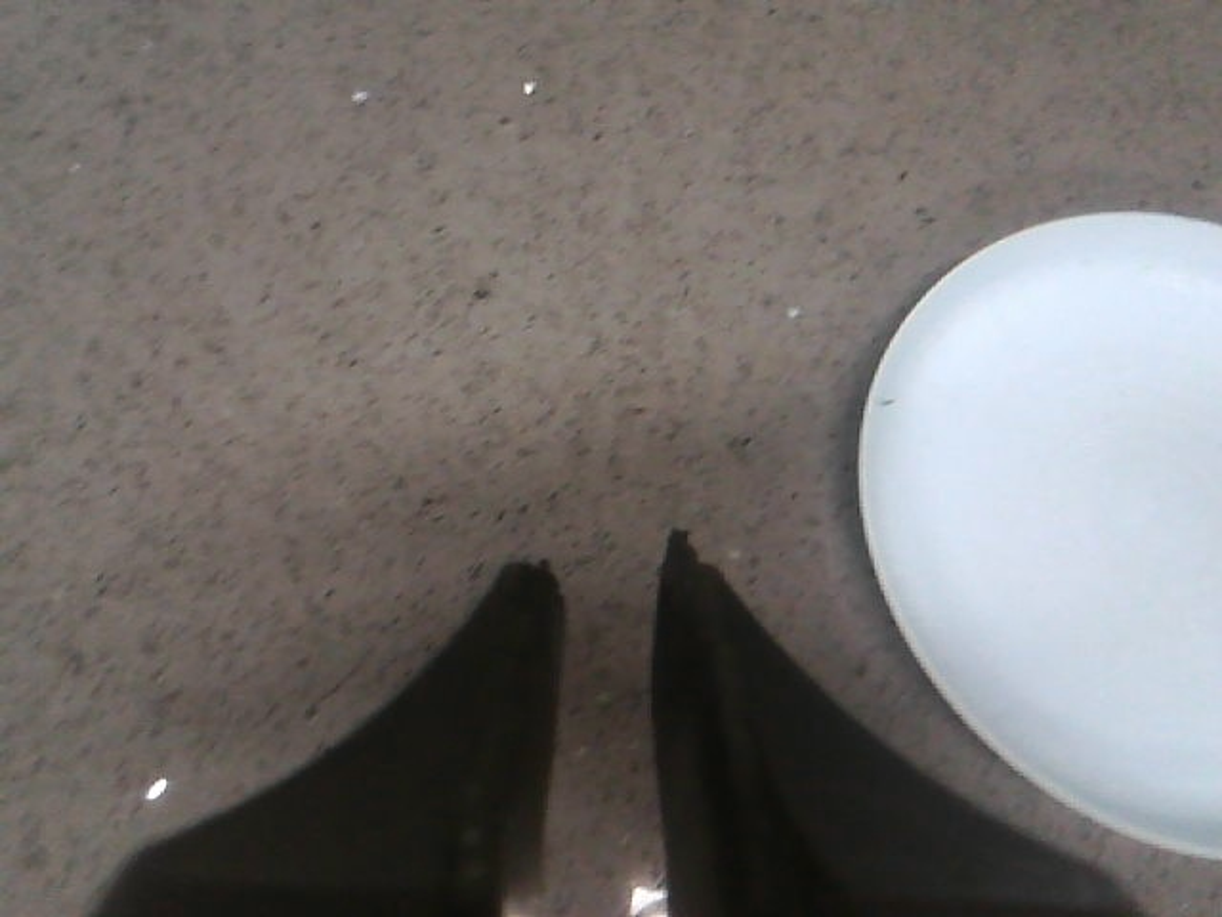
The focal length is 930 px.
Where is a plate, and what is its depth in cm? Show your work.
Position in the image: (1041, 469)
Endpoints: (1040, 226), (1040, 784)
Span in the image = 784 - 226 = 558 px
Physical span ≈ 15.7 cm
Distance from the camera = focal length × physical span / span in the image = 930 × 15.7 / 558 = 26.2 cm
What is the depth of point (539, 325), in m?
0.29
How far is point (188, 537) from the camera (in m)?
0.27
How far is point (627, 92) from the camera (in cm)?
31.9
